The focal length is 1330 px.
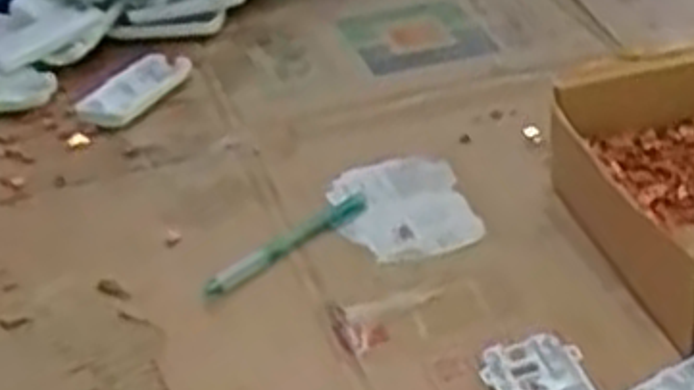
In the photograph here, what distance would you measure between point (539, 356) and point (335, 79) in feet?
1.225

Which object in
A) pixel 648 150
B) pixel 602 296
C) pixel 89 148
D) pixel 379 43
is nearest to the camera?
pixel 602 296

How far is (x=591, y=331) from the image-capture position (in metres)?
0.734

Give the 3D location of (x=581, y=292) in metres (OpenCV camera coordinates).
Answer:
(0.135, 0.056, 0.759)

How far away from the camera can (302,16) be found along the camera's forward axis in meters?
1.126

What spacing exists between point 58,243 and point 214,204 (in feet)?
0.334

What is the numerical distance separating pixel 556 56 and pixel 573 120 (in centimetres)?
20.3

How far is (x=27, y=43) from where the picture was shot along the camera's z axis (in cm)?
102.9

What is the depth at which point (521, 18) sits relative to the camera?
3.581 feet

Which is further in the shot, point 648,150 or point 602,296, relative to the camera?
point 648,150

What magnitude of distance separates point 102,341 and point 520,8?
19.99 inches

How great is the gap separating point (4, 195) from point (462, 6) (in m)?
0.417

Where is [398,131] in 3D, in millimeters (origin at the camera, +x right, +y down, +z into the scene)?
(36, -44, 932)

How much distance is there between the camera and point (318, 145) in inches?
36.70

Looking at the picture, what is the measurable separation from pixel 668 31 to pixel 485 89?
6.50 inches

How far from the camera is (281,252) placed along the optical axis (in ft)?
2.671

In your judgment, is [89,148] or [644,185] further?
[89,148]

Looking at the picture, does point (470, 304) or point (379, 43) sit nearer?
point (470, 304)

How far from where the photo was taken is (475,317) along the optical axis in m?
0.751

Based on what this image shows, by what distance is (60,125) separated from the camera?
0.962m

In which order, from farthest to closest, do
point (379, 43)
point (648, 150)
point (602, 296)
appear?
point (379, 43) > point (648, 150) > point (602, 296)

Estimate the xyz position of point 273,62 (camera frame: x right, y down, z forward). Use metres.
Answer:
(-0.056, -0.102, 1.040)

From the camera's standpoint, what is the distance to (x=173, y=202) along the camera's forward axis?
0.879m
